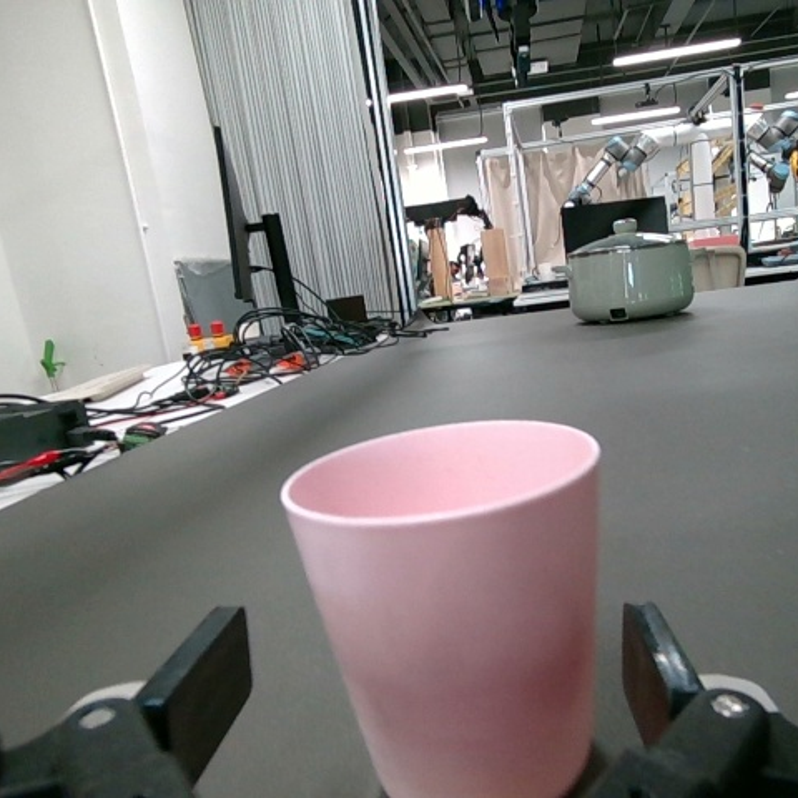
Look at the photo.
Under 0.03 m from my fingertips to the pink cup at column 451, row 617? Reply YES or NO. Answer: NO
